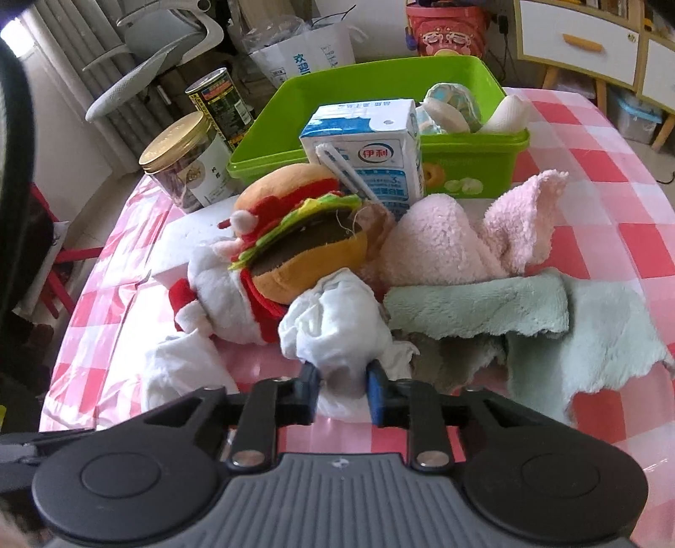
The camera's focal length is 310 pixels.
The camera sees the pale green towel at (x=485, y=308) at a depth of 14.1 cm.
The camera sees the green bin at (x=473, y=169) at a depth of 20.7 cm.
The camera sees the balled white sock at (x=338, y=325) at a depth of 12.0 cm.
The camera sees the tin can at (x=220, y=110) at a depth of 28.1 cm.
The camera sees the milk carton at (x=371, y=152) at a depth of 16.0 cm.
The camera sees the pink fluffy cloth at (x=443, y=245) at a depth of 14.7 cm.
